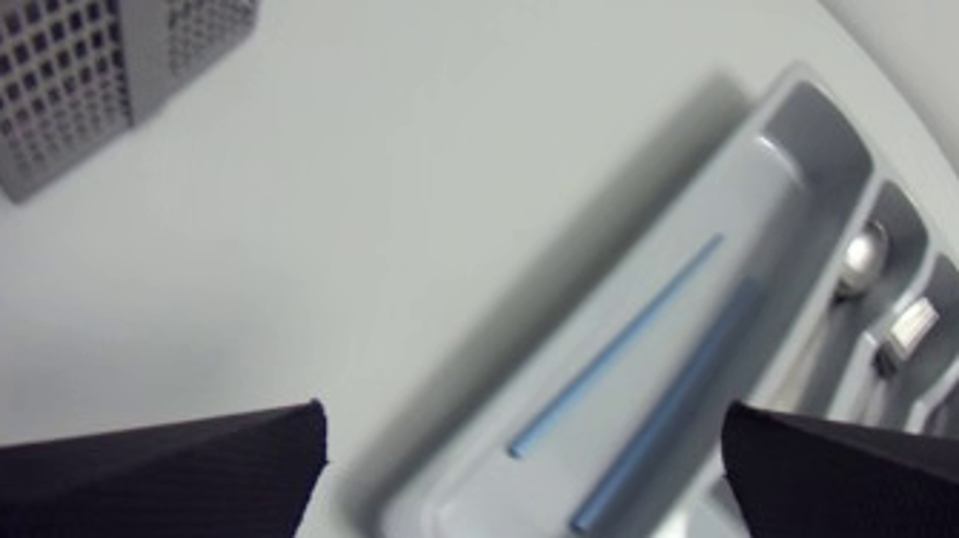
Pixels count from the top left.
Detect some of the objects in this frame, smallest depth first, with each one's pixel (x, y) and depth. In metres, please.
1. blue chopstick: [745, 296]; 0.350 m
2. metal spoon: [865, 253]; 0.383 m

